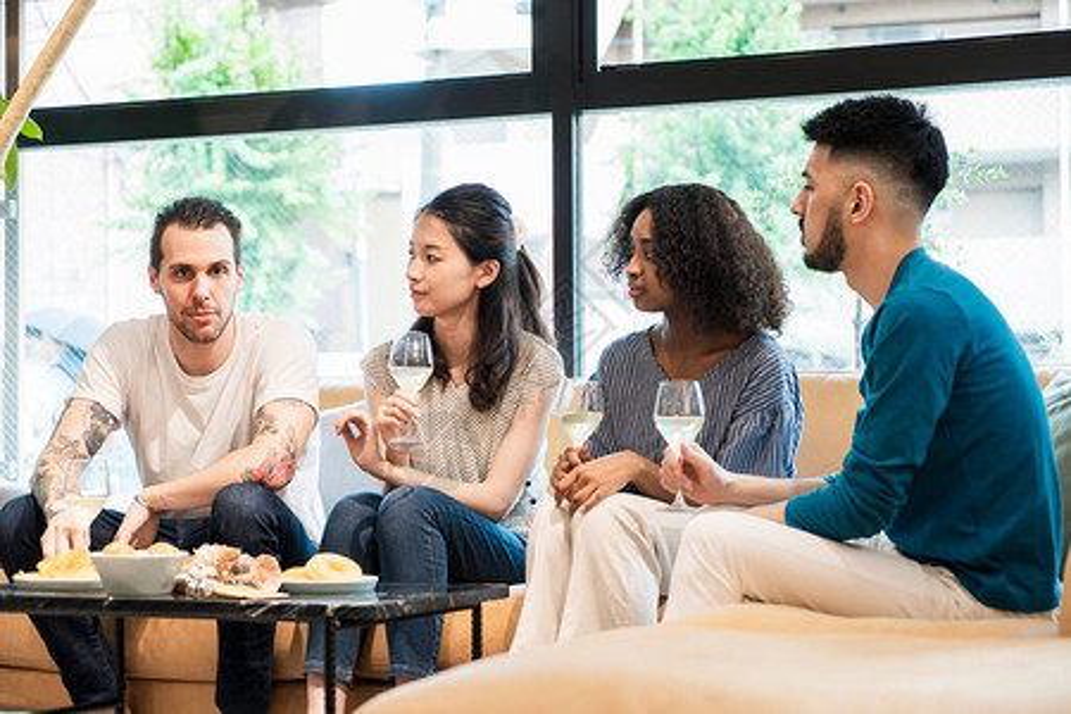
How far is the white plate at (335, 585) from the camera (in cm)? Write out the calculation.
Opposite edges: (280, 588), (377, 585)
Physical size ≈ 16.9 cm
Size in pixels = √((377 - 280)² + (588 - 585)²) = 97 px
Focal length ≈ 1440 px
Distance from the camera = focal length × physical size / size in pixels = 1440 × 16.9 / 97 = 250.9 cm
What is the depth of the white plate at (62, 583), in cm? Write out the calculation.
Opposite edges: (11, 581), (102, 587)
Physical size ≈ 16.9 cm
Size in pixels = √((102 - 11)² + (587 - 581)²) = 91 px
Distance from the camera = focal length × physical size / size in pixels = 1440 × 16.9 / 91 = 267.4 cm
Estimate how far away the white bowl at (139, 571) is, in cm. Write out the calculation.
Opposite edges: (92, 561), (186, 560)
Physical size ≈ 16.4 cm
Size in pixels = √((186 - 92)² + (561 - 560)²) = 94 px
Distance from the camera = focal length × physical size / size in pixels = 1440 × 16.4 / 94 = 251.2 cm
